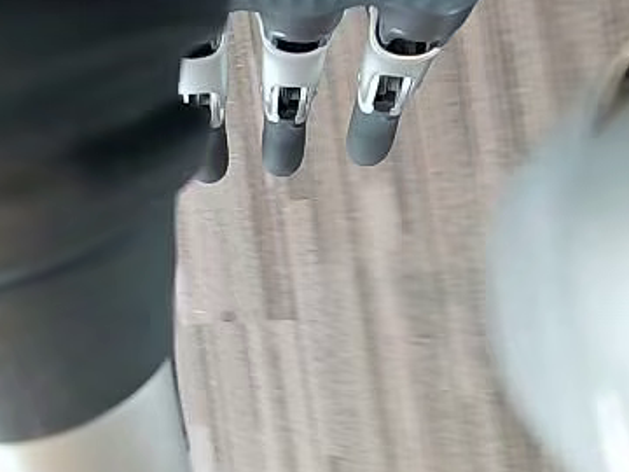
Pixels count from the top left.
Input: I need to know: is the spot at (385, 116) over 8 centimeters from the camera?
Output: yes
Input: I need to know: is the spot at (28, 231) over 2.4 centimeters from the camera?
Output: yes
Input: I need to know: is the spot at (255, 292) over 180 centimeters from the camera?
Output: no
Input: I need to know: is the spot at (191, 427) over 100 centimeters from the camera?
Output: no
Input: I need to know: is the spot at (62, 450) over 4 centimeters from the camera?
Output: yes
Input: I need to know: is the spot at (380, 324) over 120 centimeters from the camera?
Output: no
